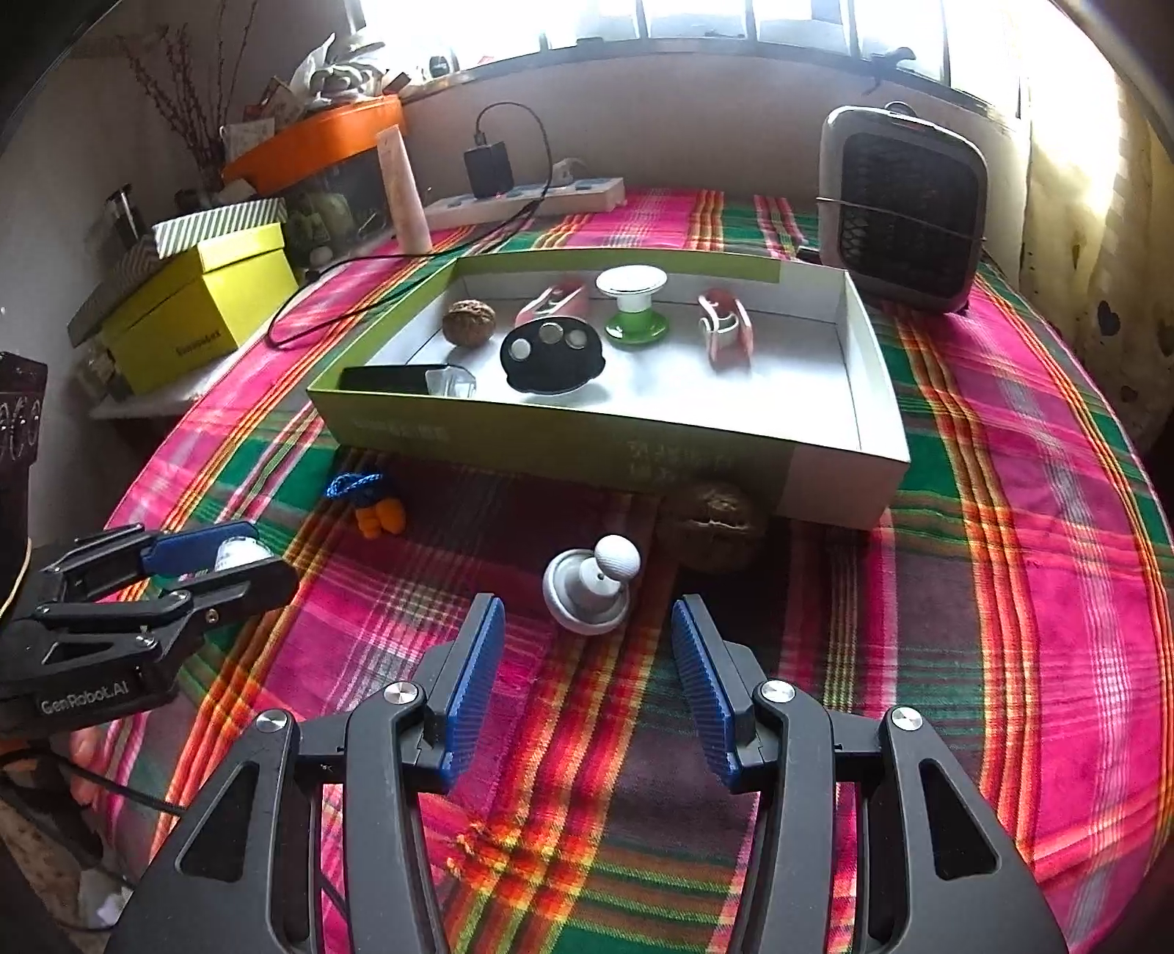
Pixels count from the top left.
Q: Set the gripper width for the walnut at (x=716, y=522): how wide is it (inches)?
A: 1.3 inches.
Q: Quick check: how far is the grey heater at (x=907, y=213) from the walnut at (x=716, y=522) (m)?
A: 0.250 metres.
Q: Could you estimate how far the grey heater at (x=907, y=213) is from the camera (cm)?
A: 18.4 centimetres.
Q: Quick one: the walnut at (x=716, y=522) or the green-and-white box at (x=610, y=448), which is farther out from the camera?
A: The green-and-white box.
